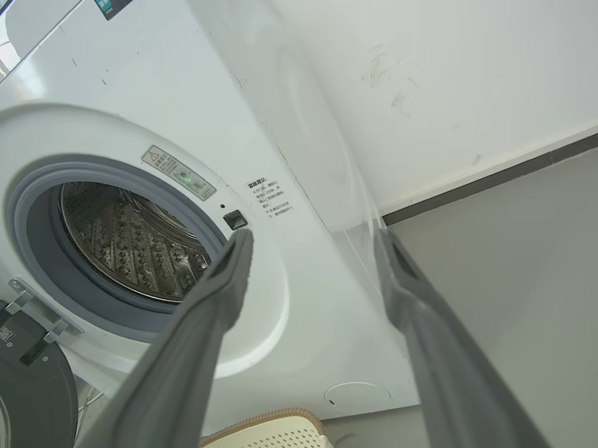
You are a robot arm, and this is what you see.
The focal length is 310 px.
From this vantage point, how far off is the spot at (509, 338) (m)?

0.557 m

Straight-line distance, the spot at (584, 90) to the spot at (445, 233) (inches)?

20.0 in

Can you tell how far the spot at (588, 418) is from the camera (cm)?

41.0 cm

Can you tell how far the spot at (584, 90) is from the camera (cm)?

74.0 cm

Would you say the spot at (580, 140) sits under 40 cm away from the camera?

no

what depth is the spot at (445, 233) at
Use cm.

86.7 cm

